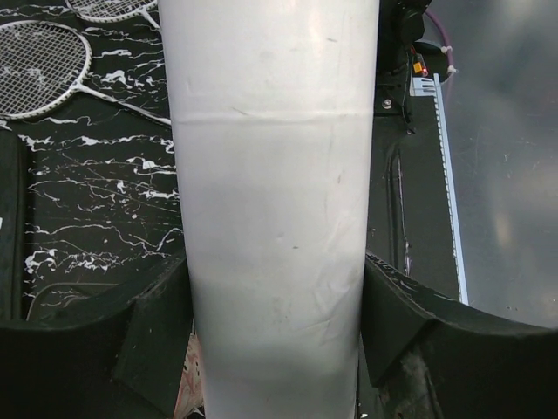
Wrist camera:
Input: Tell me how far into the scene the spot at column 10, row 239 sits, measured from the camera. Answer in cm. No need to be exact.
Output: 46
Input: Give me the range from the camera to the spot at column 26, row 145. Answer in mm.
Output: 521
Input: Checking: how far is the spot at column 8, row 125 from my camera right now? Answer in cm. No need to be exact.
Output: 54
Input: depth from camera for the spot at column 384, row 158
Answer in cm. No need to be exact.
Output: 47
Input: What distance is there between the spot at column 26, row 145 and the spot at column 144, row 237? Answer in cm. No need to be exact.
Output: 26
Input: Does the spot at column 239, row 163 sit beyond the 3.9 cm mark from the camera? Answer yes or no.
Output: Yes
